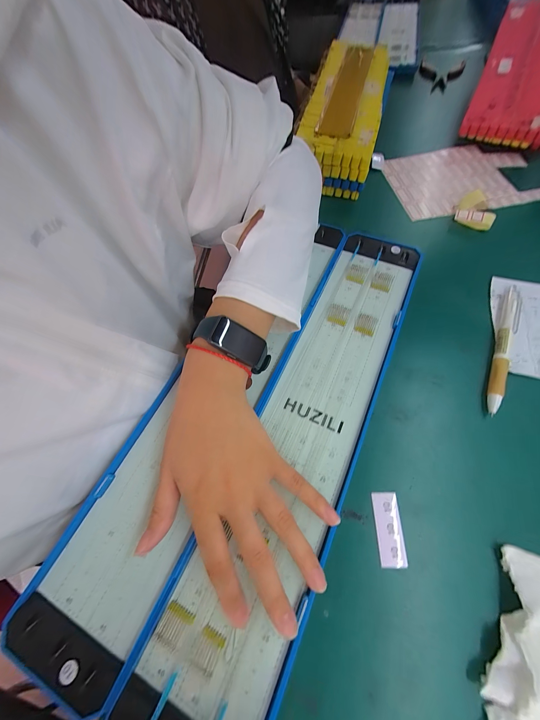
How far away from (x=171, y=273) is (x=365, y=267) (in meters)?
0.206

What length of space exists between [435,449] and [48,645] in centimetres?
30.1

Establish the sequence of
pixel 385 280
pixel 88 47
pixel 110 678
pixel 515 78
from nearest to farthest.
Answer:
pixel 88 47 < pixel 110 678 < pixel 385 280 < pixel 515 78

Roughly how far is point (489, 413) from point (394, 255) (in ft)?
0.604

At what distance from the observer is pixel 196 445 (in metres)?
0.184

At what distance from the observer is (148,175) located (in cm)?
18.5

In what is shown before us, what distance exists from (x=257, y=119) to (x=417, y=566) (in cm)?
35.1

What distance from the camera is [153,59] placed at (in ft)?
0.513

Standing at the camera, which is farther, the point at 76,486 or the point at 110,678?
the point at 76,486

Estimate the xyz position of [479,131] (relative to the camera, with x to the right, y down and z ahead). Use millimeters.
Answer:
(289, -315, 361)

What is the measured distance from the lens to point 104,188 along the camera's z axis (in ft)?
0.581

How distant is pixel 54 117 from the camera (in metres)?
0.146

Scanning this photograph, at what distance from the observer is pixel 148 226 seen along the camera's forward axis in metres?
0.209

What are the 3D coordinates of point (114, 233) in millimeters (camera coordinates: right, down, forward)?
(-118, -96, 199)

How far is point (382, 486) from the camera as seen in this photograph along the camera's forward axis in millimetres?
204

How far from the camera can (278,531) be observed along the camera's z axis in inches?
6.68

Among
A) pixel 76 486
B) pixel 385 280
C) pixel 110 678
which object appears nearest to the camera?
pixel 110 678

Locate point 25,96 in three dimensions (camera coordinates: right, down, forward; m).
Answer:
(-0.127, -0.136, 0.136)

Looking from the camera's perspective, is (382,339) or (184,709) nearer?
(184,709)

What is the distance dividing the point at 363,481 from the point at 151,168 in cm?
27.9

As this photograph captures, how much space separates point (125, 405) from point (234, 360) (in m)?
0.102

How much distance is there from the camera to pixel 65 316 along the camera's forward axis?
174 mm
